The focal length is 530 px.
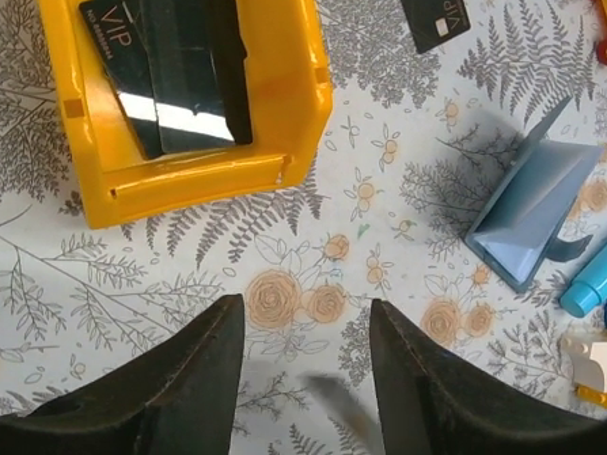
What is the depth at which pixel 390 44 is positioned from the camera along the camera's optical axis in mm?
365

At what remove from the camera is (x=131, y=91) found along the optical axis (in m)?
0.287

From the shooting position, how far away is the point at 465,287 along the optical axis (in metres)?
0.422

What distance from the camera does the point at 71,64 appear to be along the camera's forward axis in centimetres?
21.0

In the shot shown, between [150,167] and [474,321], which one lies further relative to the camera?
[474,321]

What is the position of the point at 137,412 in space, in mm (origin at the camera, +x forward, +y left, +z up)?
(69, 22, -24)

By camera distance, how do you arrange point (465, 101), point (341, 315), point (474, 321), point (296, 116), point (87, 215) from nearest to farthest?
1. point (87, 215)
2. point (296, 116)
3. point (341, 315)
4. point (465, 101)
5. point (474, 321)

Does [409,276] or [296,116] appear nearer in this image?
[296,116]

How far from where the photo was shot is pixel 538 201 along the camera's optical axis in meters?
0.375

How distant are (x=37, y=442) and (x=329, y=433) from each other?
14.31 inches

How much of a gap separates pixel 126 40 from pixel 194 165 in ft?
0.247

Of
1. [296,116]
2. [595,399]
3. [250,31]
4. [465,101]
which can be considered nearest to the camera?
[296,116]

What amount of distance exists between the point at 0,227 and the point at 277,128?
0.503ft

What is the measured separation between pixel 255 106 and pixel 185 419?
0.833ft

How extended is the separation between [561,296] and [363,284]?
212mm

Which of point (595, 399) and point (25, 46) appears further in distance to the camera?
point (595, 399)

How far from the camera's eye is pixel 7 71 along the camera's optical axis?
26.7 centimetres

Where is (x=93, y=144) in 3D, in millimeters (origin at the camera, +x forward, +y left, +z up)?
(218, 85, 34)

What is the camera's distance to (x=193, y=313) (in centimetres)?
32.4

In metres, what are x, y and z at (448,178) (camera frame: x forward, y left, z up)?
(0.402, -0.110, 0.037)

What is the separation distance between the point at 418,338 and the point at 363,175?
266 mm

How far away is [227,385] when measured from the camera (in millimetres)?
122

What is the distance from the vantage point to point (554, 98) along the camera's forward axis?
1.454ft
